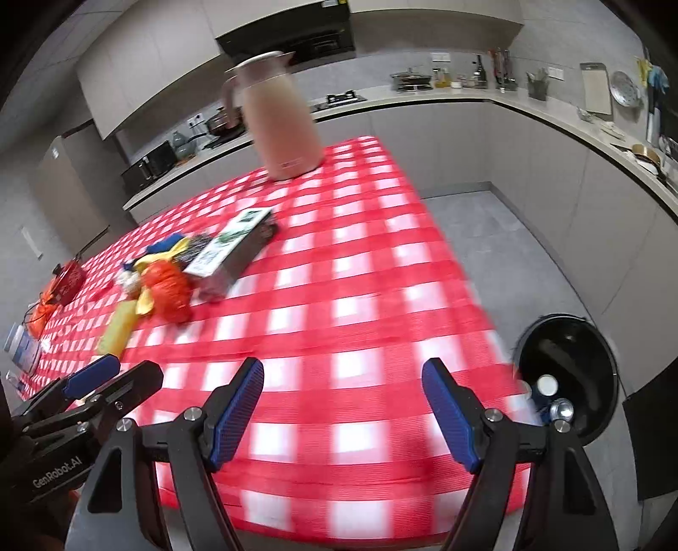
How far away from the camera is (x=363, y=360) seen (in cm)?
19.0

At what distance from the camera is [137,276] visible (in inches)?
13.47

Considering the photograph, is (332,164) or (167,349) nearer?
(167,349)

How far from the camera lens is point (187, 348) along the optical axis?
242 mm

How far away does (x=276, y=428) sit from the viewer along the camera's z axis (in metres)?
0.168

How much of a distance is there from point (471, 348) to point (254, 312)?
201mm

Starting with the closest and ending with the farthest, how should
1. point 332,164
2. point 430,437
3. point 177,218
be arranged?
1. point 430,437
2. point 332,164
3. point 177,218

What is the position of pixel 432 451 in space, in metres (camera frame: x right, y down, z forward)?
(0.057, 0.099, 0.133)

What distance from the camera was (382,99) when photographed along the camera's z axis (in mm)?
1296

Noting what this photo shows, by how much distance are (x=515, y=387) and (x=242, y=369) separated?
0.581ft

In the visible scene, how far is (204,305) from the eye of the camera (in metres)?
0.282

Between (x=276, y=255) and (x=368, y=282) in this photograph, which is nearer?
(x=368, y=282)

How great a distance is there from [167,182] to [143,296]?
5.955 ft

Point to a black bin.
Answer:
[568,365]

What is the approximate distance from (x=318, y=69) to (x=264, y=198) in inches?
74.35

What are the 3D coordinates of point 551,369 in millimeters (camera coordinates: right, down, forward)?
(453, 167, 407)

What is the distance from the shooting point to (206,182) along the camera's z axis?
1.591 meters

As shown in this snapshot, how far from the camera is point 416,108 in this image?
1.312 meters
